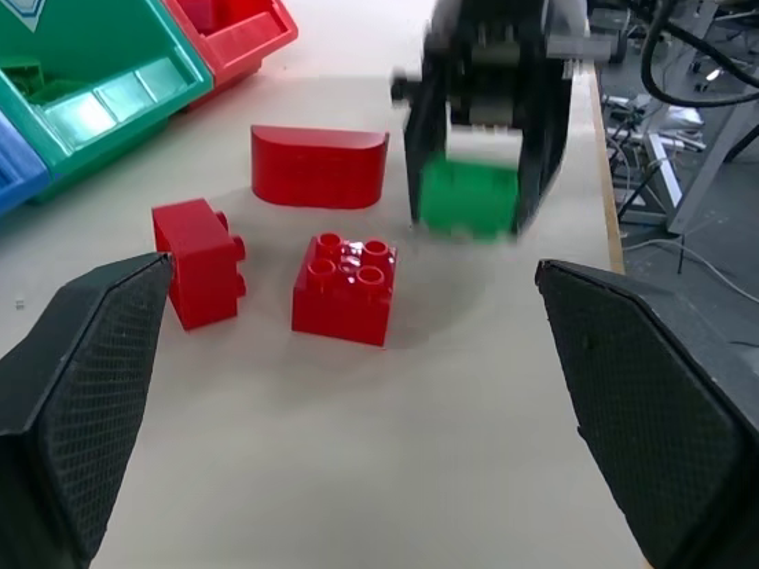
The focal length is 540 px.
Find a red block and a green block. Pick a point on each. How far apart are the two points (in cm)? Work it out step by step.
Red block: pixel (206, 286), depth ≈ 17.7 cm
Green block: pixel (466, 197), depth ≈ 20.1 cm
Offset across the image ≈ 9.6 cm
Depth offset = 20.1 − 17.7 = 2.4 cm
Total distance = √(offset across the image² + depth offset²) = √(9.6² + 2.4²) = 9.9 cm
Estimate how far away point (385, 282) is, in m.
0.178
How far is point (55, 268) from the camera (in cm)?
20.4
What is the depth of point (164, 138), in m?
0.303
